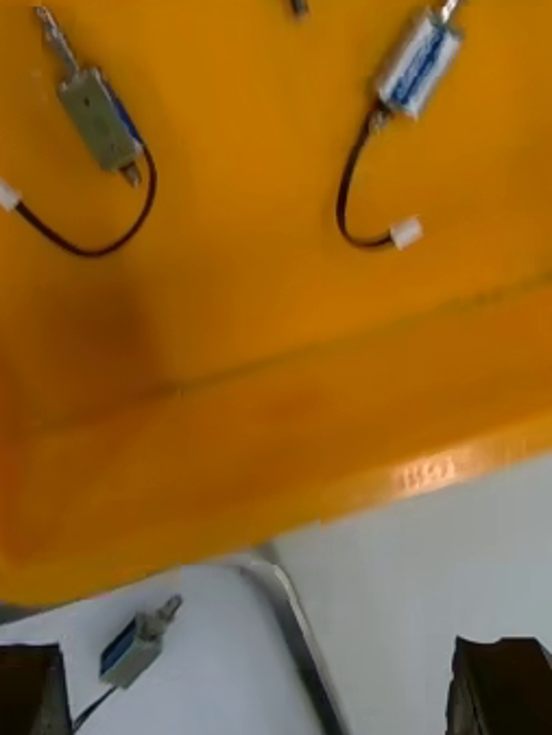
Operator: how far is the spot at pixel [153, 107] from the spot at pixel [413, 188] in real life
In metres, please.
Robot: Roughly 0.093 m in a straight line.
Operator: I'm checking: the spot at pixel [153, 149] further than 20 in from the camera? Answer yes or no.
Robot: No
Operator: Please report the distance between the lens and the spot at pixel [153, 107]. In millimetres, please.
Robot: 261 mm, roughly.
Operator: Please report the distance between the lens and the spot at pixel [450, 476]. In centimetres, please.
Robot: I'd say 27.5 cm.
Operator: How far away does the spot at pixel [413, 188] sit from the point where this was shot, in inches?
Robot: The depth is 11.5 in.
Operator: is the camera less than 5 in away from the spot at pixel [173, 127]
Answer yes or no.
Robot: No
